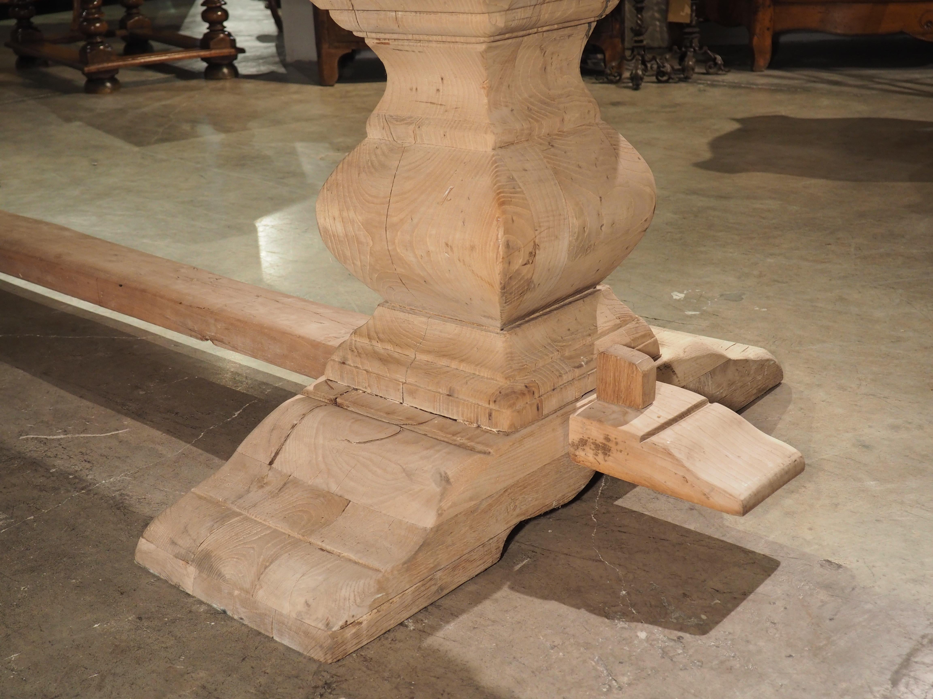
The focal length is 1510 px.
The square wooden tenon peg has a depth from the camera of 1.36 m.
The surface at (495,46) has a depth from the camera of 1.34 m.
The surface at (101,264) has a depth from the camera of 1.90 m.
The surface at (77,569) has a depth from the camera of 1.45 m.
